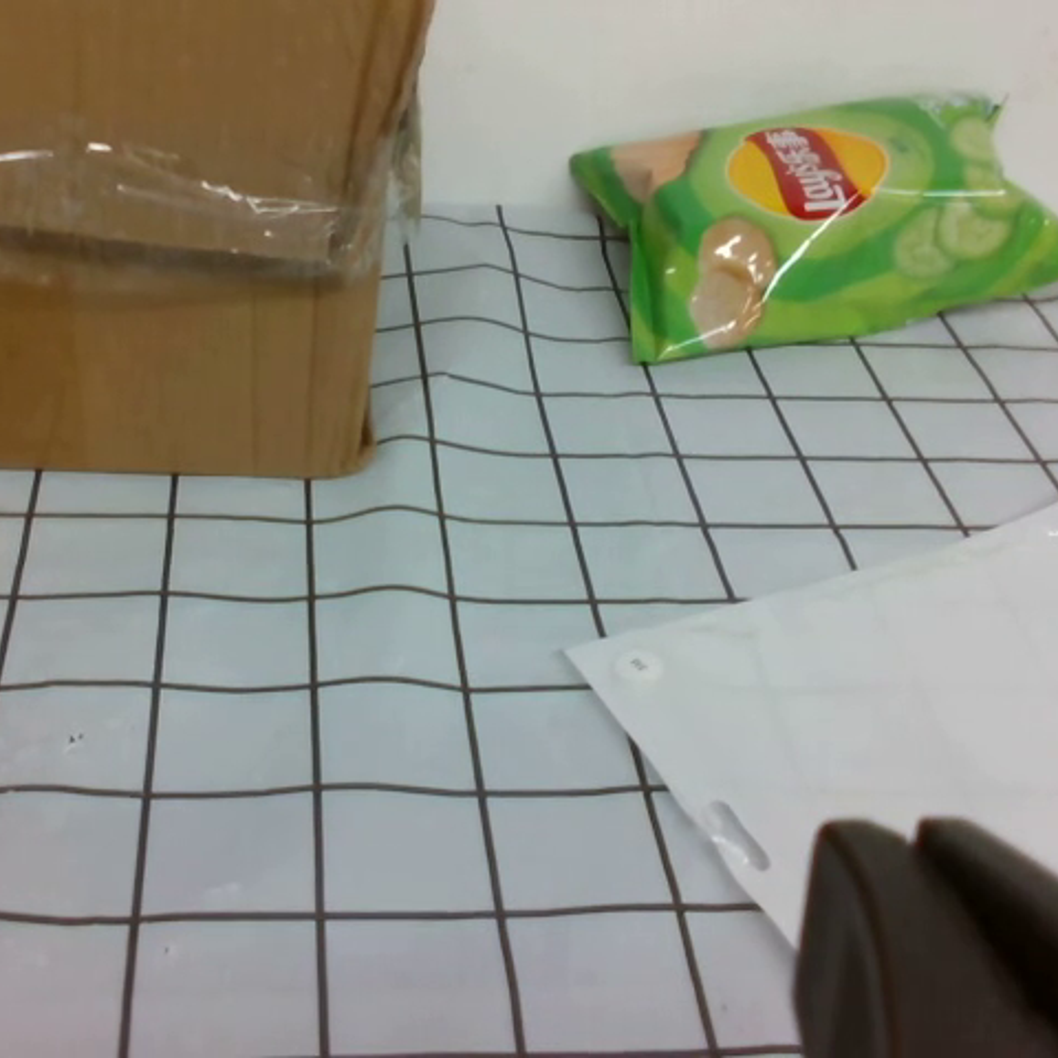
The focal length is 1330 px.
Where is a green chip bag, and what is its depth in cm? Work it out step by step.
Location: (858, 219)
Opposite edges: (633, 259), (1017, 189)
Size in the image = √((1017 − 633)² + (259 − 189)²) = 390 px
Physical size ≈ 15.8 cm
Distance = focal length × physical size ÷ size in the image = 1330 × 15.8 ÷ 390 = 53.9 cm
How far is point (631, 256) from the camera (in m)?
0.564
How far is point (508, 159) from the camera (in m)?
0.612
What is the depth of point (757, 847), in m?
0.380
